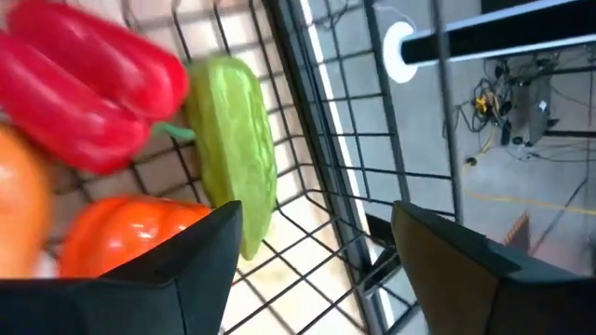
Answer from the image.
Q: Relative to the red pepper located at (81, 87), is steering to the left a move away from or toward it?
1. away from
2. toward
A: 2. toward
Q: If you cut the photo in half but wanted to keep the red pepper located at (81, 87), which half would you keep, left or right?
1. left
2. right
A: 1. left
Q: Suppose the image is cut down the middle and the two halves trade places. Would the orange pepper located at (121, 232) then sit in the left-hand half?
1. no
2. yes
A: 1. no
